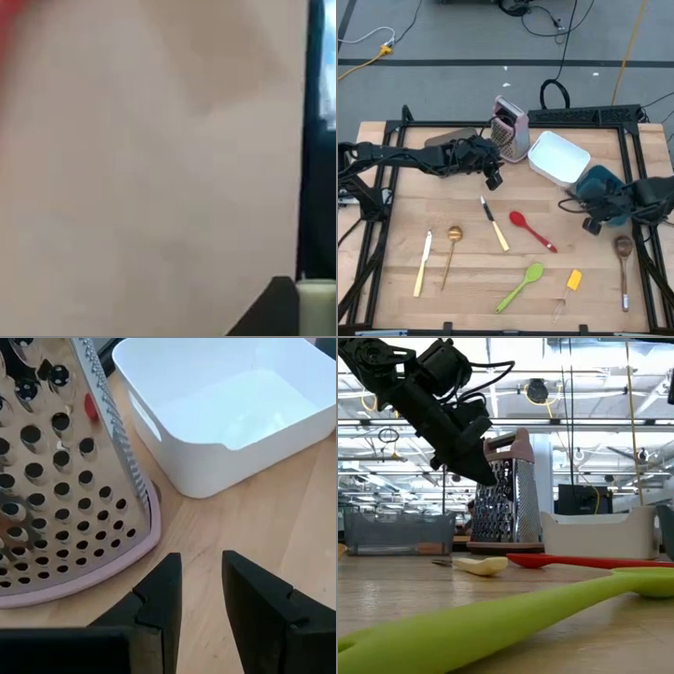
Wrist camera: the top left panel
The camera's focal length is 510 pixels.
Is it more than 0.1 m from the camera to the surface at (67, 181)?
yep
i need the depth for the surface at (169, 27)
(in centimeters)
approx. 24.8 cm
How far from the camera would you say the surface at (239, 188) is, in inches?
approx. 8.7 in
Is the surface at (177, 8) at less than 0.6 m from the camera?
yep
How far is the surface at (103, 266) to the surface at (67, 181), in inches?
approx. 1.6 in
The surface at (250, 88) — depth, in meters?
approx. 0.235 m
